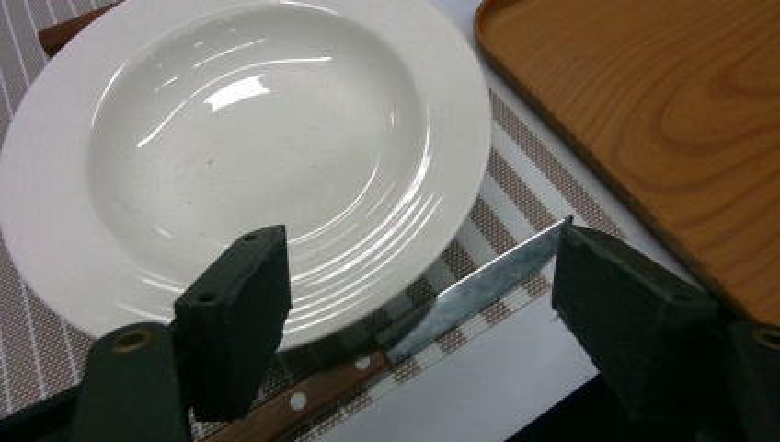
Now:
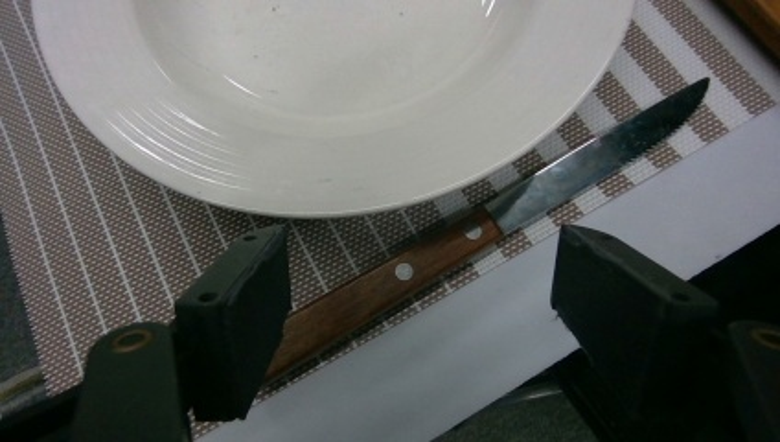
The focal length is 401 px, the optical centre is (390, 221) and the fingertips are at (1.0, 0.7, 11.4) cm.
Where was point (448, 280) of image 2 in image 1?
[345, 405]
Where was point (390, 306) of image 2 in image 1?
[288, 433]
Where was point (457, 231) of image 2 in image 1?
[349, 361]
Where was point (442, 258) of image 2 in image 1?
[334, 388]
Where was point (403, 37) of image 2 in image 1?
[315, 185]
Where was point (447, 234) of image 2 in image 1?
[341, 365]
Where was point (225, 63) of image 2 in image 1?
[161, 209]
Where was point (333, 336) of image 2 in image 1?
out of view
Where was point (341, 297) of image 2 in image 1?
[240, 427]
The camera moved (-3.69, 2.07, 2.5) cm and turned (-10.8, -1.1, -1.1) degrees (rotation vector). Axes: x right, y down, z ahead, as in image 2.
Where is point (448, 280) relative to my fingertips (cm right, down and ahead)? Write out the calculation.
Same point in image 1: (345, 405)
Lens distortion: small
Corrected for the turn = (345, 405) rotated by (10.8, 1.1, 1.1) degrees = (353, 319)
Parallax in x = 353 - 448 = -95 px
Pixels from centre = 353 - 390 = -37 px
Depth = (focal length · move right - pixels from centre · move ahead) / parallax = (401 · (-3.69) - (-37) · 2.5) / (-95) = (-1479.69 - (-92.5)) / (-95) = -1387.19 / (-95) = 14.6 cm
Right of the camera = (x - centre x) · depth / focal length = (448 - 390) · 14.6 / 401 = 2.1 cm
Down from the camera = (y - centre y) · depth / focal length = (280 - 221) · 14.6 / 401 = 2.1 cm
Offset = (right, down, depth) - fingertips = (2.1, 2.1, 14.6) - (1.0, 0.7, 11.4) = (1.1, 1.4, 3.2) cm
Between the fingers? no
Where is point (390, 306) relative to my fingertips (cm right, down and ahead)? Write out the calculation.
Same point in image 1: (288, 433)
Lens distortion: small
Corrected for the turn = (288, 433) rotated by (10.8, 1.1, 1.1) degrees = (300, 342)
Parallax in x = 300 - 390 = -90 px
Pixels from centre = 300 - 390 = -90 px
Depth = (focal length · move right - pixels from centre · move ahead) / parallax = (401 · (-3.69) - (-90) · 2.5) / (-90) = (-1479.69 - (-225)) / (-90) = -1254.69 / (-90) = 13.9 cm
Right of the camera = (x - centre x) · depth / focal length = (390 - 390) · 13.9 / 401 = 0.0 cm
Down from the camera = (y - centre y) · depth / focal length = (306 - 221) · 13.9 / 401 = 2.9 cm
Offset = (right, down, depth) - fingertips = (0.0, 2.9, 13.9) - (1.0, 0.7, 11.4) = (-1.0, 2.2, 2.5) cm
Between the fingers? no
